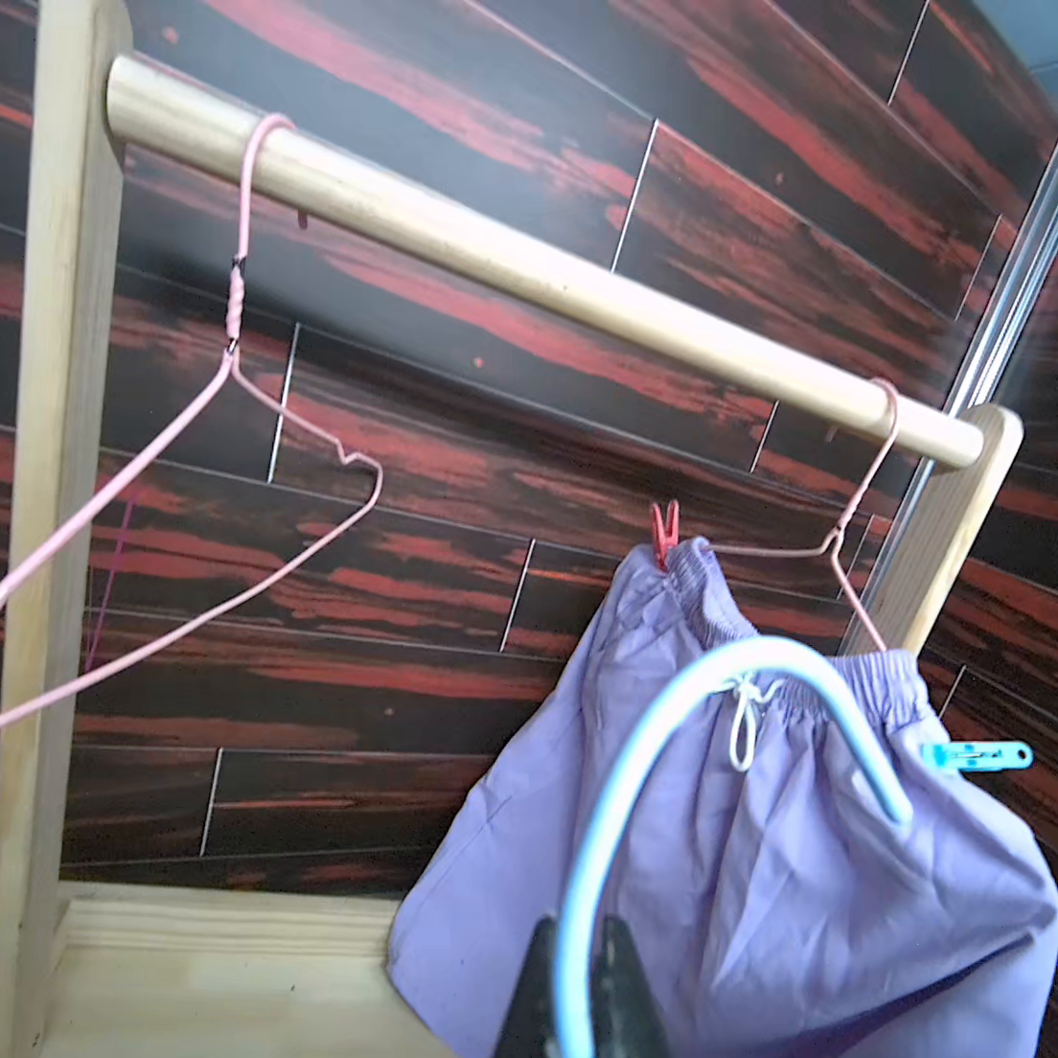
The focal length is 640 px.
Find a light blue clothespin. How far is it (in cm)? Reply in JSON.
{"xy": [974, 758], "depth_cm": 34.0}
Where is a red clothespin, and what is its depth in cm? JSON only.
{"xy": [662, 533], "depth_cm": 54.3}
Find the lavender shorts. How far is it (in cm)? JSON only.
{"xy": [772, 895], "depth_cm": 37.7}
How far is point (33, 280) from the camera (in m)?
0.245
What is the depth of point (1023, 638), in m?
0.694
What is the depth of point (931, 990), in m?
0.333
